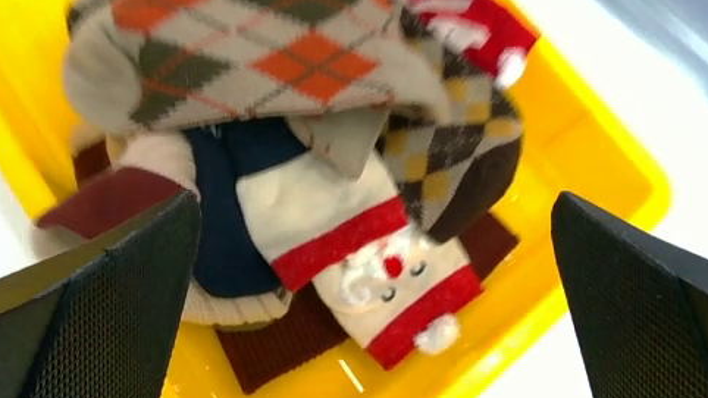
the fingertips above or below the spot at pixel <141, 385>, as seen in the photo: above
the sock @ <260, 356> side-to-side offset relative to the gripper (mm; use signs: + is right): -55
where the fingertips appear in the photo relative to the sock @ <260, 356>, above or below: above
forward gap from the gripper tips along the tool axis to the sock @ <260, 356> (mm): 12
